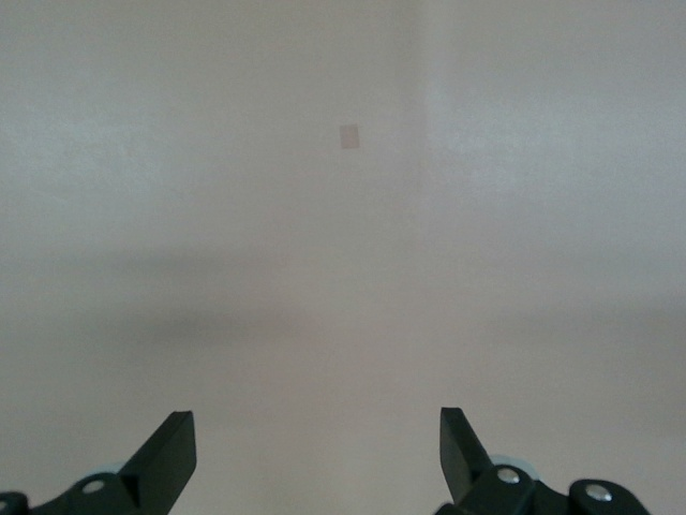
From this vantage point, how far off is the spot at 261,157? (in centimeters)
54.7 cm
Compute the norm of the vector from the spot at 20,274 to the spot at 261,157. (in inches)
14.5 in
